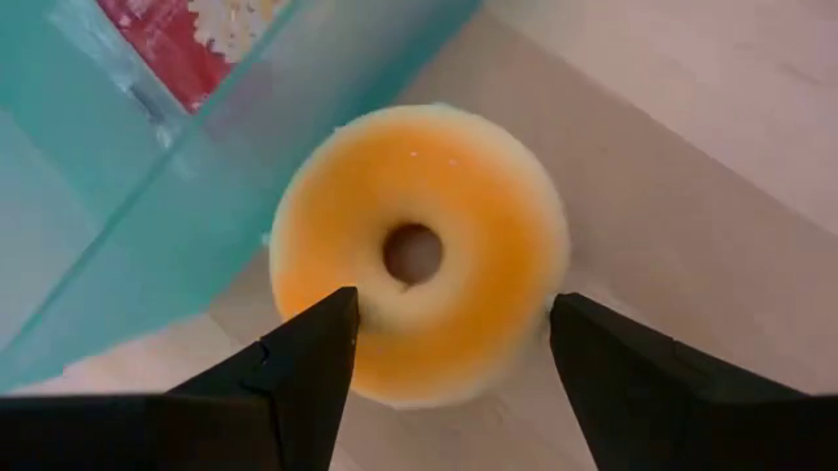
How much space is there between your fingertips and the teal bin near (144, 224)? 7.5 cm
